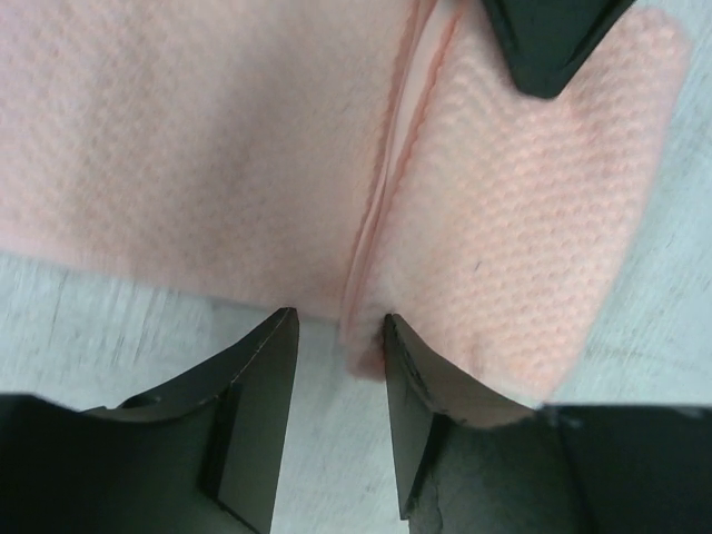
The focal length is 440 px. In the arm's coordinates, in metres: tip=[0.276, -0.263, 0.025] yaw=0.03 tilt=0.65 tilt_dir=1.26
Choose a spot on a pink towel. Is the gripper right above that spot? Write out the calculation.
Pink towel: pixel (335, 158)
Going straight down, the gripper lands at: (336, 317)
Gap right in the picture ≈ 0.001 m
Gap up in the picture ≈ 0.053 m
Picture right, in the arm's axes = (cos(yaw), sin(yaw)) = (cos(0.03), sin(0.03)) = (1.000, 0.030)
Picture up, in the arm's axes = (-sin(yaw), cos(yaw)) = (-0.030, 1.000)
Move = gap right × picture right + gap up × picture up = 0.001 × (1.000, 0.030) + 0.053 × (-0.030, 1.000) = (-0.001, 0.053) m
Target = tip + move = (0.276, -0.263) + (-0.001, 0.053) = (0.275, -0.210) m
Length of the move = √((-0.001)² + 0.053²) = 0.053 m
Lined up (within 0.02 m)? 0.053 ≥ 0.02, so no
